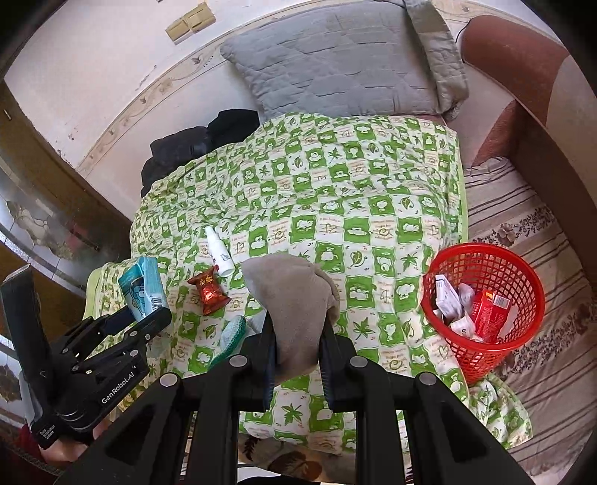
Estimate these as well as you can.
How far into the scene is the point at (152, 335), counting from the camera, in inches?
~6.3 inches
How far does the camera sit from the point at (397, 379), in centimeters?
~6.7 centimeters
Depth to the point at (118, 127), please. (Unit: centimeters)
~69.0 centimeters
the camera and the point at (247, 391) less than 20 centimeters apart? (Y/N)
Y
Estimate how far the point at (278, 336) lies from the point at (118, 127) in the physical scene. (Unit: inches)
~46.8 inches
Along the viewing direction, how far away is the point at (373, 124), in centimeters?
~39.9 centimeters
